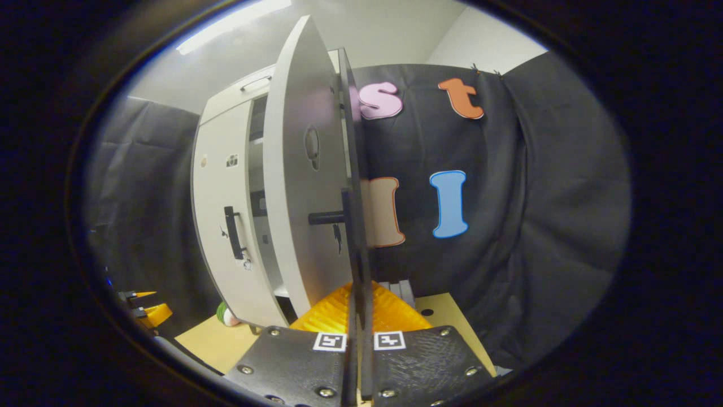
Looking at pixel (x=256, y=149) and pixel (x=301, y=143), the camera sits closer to pixel (x=301, y=143).
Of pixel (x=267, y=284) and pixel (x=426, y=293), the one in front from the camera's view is pixel (x=267, y=284).
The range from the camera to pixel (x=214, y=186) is 36.9 centimetres.
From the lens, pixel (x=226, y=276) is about 39.5 centimetres away.
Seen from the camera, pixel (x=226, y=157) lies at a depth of 36.0 centimetres.
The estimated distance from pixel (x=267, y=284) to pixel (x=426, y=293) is 73.7 centimetres.
